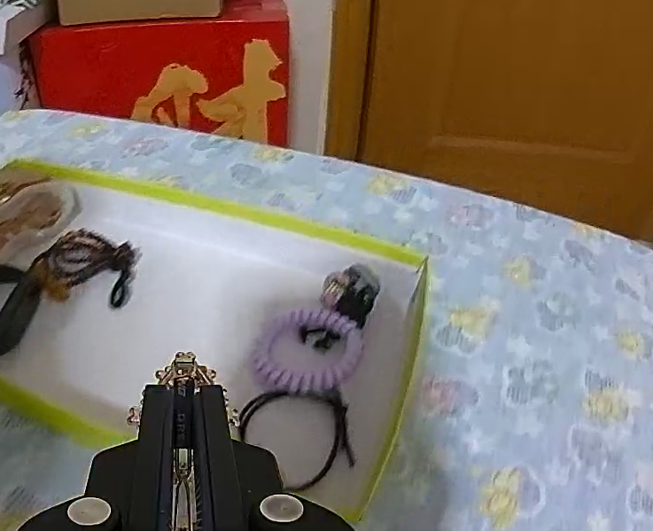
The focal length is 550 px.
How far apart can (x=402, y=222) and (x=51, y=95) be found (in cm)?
66.1

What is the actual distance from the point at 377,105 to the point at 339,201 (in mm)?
669

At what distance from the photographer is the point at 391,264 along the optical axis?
29.7cm

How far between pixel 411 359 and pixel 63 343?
6.91 inches

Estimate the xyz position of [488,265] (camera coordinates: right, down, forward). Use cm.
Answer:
(10.6, 0.0, 34.3)

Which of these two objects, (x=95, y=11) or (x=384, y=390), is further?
(x=95, y=11)

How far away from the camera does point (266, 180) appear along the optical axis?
15.13 inches

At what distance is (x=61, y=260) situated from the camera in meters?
0.291

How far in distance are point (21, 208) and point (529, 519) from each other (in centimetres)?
32.6

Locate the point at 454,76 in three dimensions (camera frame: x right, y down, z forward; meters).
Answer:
(0.255, -0.343, 0.961)

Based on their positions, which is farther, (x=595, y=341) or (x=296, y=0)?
(x=296, y=0)

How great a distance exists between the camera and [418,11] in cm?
86.8

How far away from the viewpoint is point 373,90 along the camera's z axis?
96.9cm

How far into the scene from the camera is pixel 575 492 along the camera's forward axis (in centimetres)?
23.1

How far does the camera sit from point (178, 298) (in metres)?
0.291

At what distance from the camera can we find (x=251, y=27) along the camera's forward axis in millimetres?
742

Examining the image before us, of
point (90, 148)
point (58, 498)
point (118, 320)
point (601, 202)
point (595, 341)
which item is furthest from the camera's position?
point (601, 202)

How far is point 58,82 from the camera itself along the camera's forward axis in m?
0.741

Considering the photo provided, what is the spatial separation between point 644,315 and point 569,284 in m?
0.062

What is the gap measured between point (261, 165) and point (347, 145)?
702mm

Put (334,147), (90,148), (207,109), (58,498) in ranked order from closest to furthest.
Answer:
(58,498), (90,148), (207,109), (334,147)

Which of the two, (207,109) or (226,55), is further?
(207,109)

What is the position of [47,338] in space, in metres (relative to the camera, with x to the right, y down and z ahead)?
(-0.145, 0.039, 0.258)
